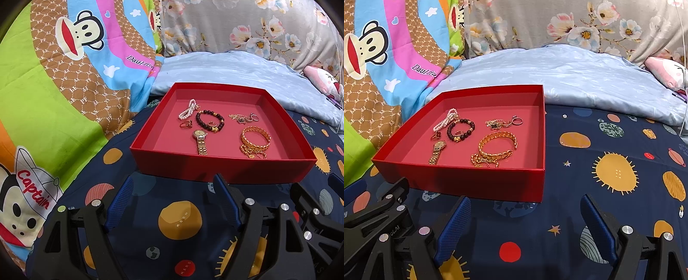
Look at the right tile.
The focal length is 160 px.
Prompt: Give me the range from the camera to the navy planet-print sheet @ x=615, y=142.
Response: I'd say 227 mm.

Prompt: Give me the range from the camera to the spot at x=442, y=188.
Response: I'd say 161 mm.

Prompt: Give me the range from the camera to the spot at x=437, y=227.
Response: I'd say 70 mm.

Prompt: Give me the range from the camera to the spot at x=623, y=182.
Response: I'd say 160 mm.

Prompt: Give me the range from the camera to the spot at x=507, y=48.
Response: I'd say 1006 mm.

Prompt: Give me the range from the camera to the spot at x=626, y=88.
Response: I'd say 389 mm.

